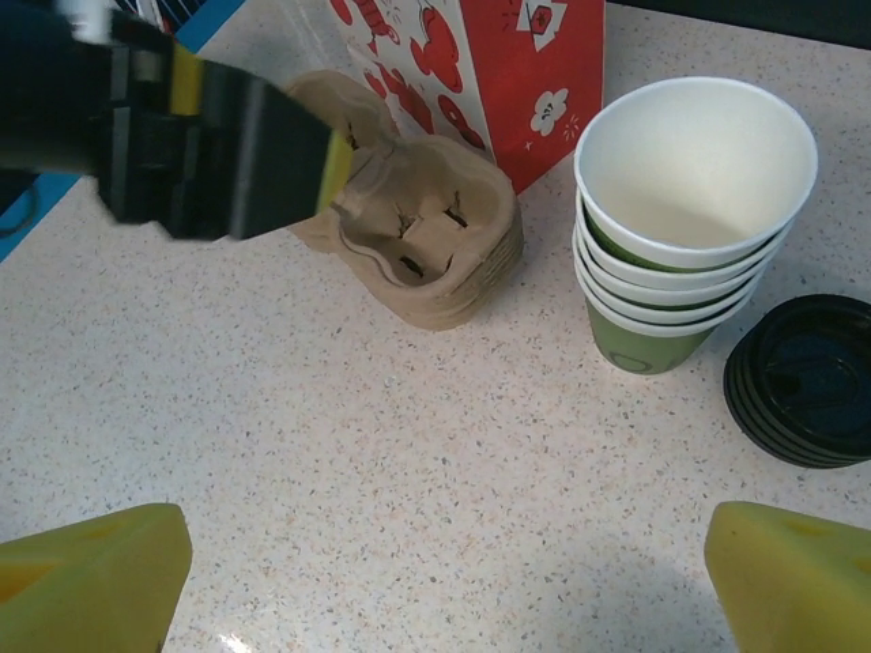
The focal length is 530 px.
so is the red-printed paper bag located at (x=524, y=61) left of the tool tip or what
nope
the depth at the red-printed paper bag in centimetres?
34 cm
Does the extended centerline of the gripper come within 1.9 cm of the cardboard cup carrier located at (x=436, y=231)?
nope
Along the line the hand is pointing, how far ahead of the fingertips does the cardboard cup carrier lie in centimetres?
30 cm
Vertical offset of the red-printed paper bag w.r.t. gripper axis, end-effector frame. Report lengths in centimetres.
up 8 cm
